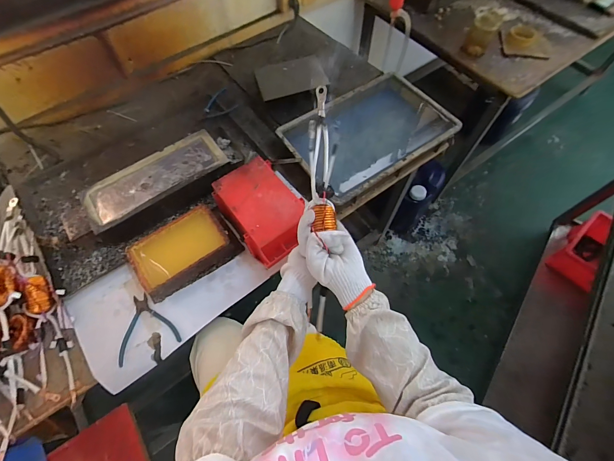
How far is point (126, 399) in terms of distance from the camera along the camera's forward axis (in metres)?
1.200

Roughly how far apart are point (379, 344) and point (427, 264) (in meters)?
1.325

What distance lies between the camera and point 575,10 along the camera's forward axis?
1297 mm

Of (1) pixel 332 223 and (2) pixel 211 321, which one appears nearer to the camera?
(1) pixel 332 223

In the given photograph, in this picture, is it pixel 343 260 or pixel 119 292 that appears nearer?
pixel 343 260

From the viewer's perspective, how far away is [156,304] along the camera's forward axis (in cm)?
66.1

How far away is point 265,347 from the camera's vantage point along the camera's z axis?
42.4cm

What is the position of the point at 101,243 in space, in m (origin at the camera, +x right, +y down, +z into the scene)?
(-0.519, 0.033, 0.737)

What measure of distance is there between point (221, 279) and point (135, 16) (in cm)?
86.6

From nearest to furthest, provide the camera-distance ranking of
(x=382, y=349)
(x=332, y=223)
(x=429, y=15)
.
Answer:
(x=382, y=349), (x=332, y=223), (x=429, y=15)

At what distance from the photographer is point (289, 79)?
88.7 cm

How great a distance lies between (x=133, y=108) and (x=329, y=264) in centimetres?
98.7

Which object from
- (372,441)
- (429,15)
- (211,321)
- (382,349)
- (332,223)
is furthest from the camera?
(429,15)

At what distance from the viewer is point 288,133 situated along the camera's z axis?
0.826 meters

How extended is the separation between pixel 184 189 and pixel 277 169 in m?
0.260

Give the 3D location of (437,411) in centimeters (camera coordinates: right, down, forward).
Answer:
(15.7, 21.8, 35.3)

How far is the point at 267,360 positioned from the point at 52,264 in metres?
0.645

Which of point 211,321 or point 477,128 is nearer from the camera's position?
point 211,321

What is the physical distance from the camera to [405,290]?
1.518 metres

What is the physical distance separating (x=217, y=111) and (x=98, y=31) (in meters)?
0.408

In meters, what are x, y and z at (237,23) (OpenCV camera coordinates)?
(-0.263, -0.779, 1.099)

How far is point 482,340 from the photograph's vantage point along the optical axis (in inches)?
54.32

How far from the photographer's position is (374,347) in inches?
15.85
